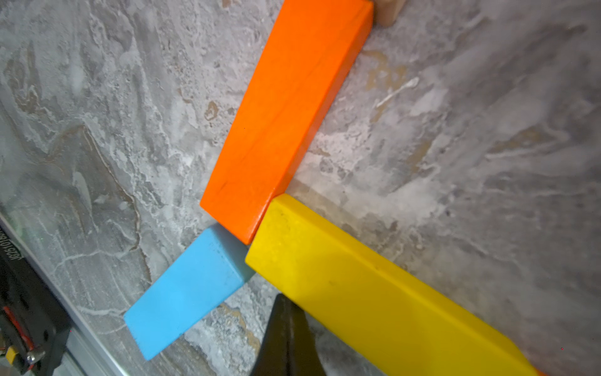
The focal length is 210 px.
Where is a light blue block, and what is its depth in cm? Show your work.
Position in the image: (209, 272)
Opposite edges: (165, 271), (207, 313)
Apparent size = sqrt((207 - 165)**2 + (313 - 271)**2) = 59 px
Real size ~ 2.8 cm
Depth = focal length * real size / apparent size = 210 * 2.8 / 59 = 10.0 cm
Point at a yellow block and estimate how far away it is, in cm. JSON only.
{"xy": [418, 336], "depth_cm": 6.5}
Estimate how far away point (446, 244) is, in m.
0.073
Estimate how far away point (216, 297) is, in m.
0.093
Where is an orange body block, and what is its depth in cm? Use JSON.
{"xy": [320, 32], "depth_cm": 6.7}
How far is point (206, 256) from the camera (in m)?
0.093
